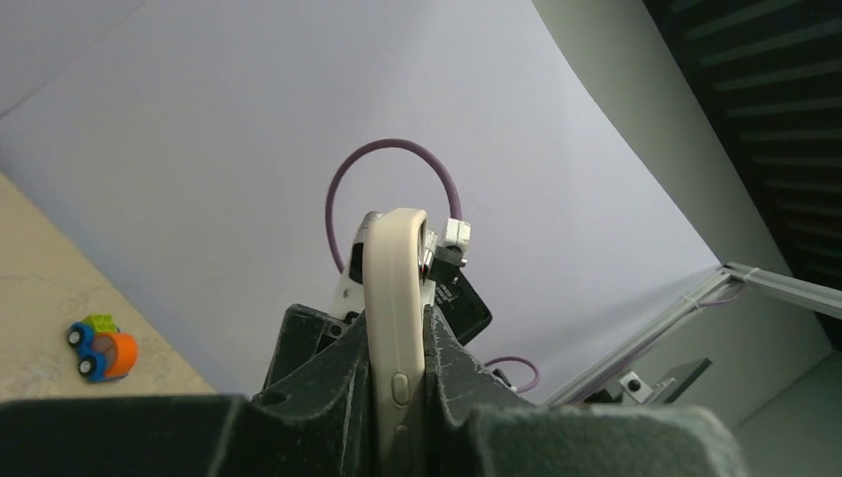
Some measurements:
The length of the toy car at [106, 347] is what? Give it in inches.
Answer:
I'd say 3.9 in.
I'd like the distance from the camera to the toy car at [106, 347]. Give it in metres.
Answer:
It's 0.592 m away.
